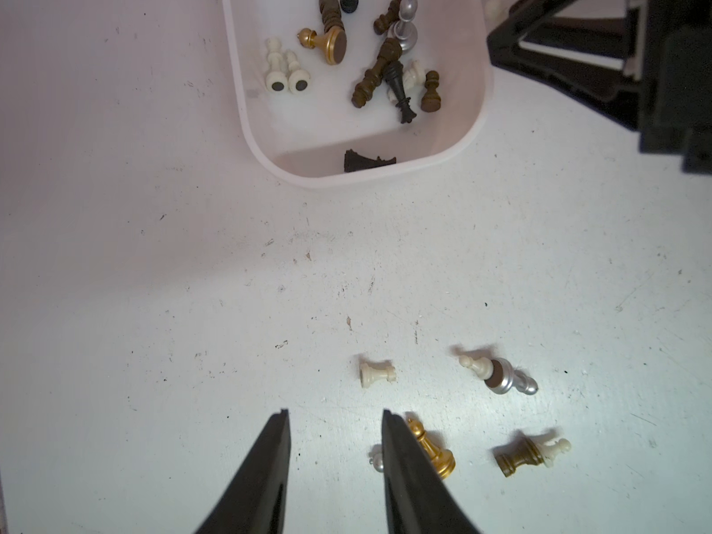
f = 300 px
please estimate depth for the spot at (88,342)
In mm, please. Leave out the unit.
245
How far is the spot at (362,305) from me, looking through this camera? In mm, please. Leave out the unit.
252
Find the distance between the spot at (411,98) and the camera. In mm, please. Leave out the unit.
255
